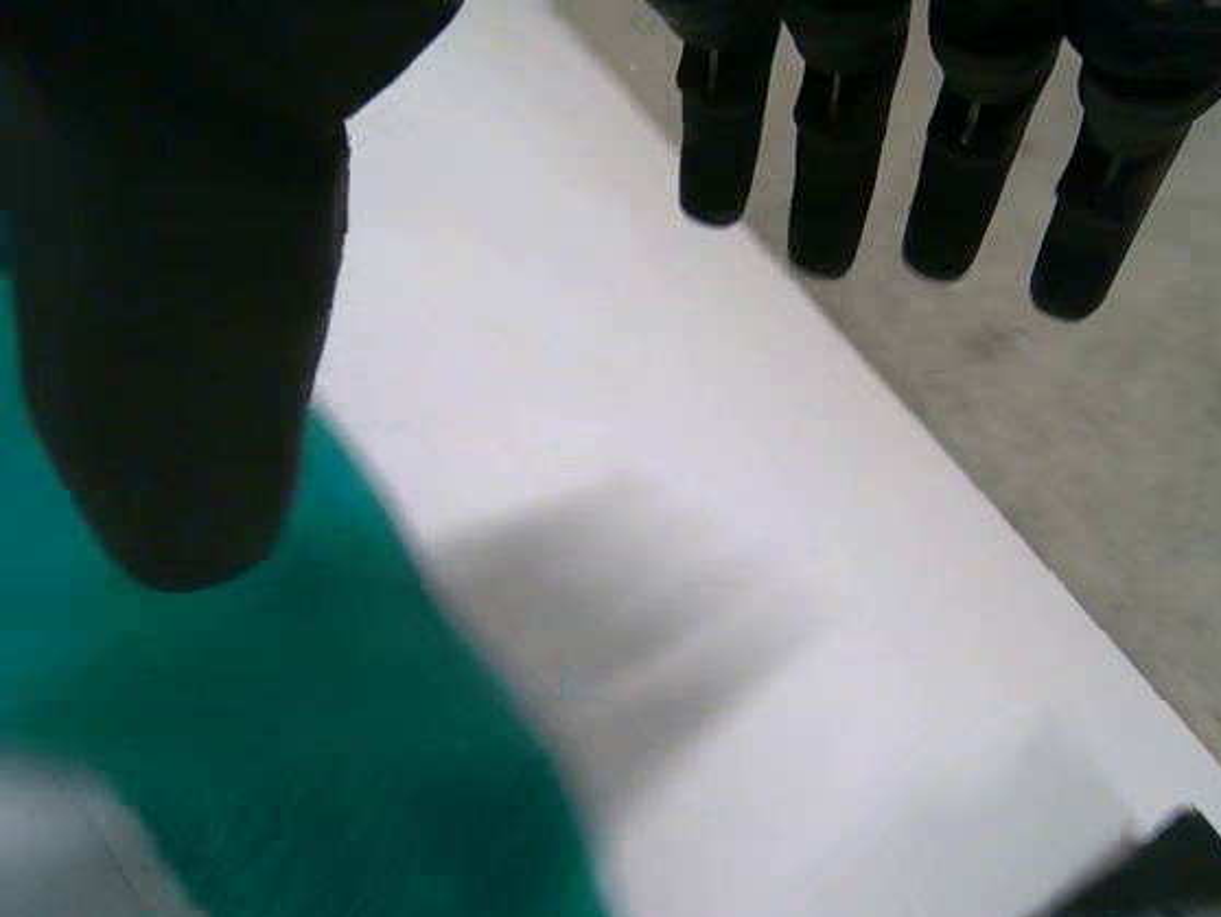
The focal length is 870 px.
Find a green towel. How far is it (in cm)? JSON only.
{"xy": [298, 826], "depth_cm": 17.3}
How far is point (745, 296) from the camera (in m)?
0.542
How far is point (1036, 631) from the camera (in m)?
0.501
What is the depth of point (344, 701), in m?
0.195
